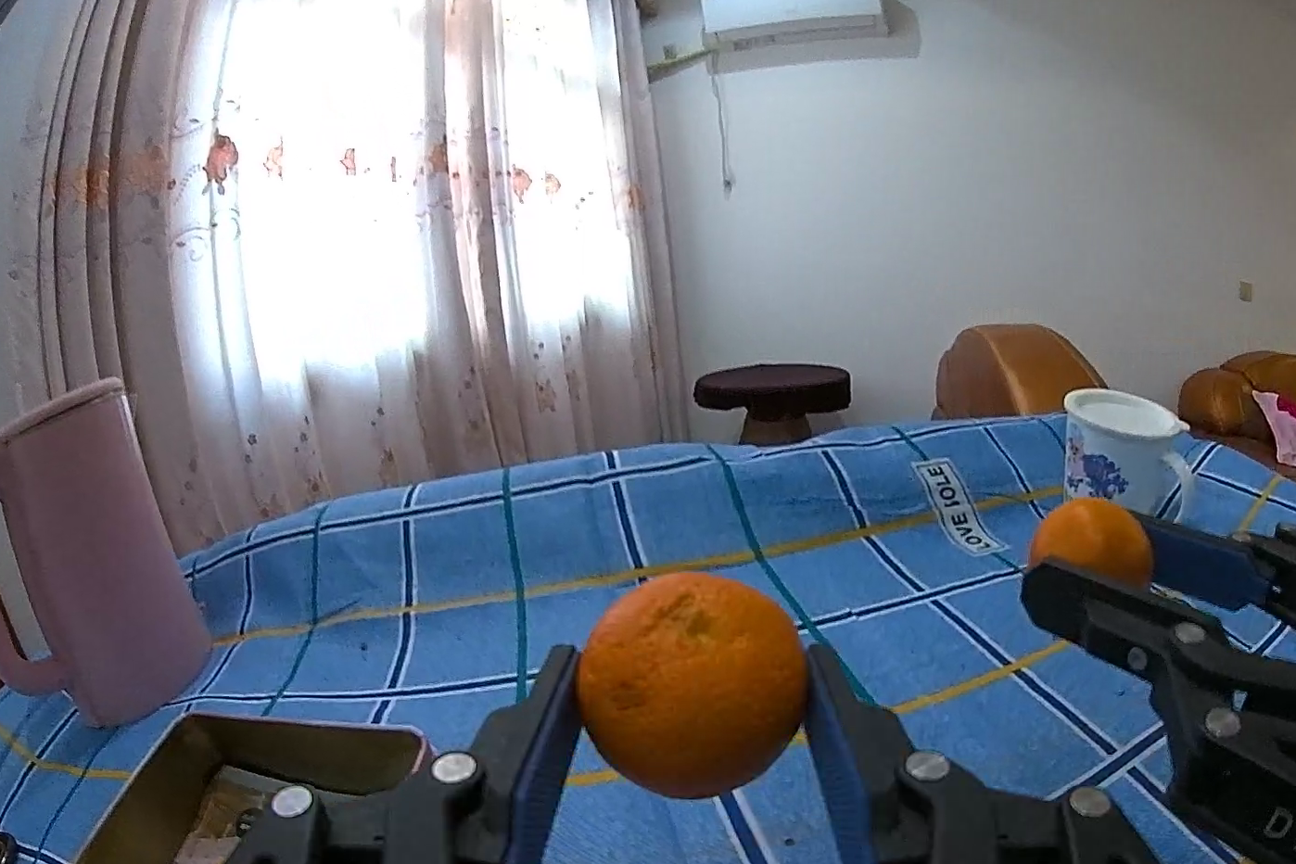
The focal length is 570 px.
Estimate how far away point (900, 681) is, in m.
0.245
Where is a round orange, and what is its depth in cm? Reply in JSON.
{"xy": [694, 686], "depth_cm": 9.5}
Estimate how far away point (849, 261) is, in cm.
221.6
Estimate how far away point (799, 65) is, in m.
1.894
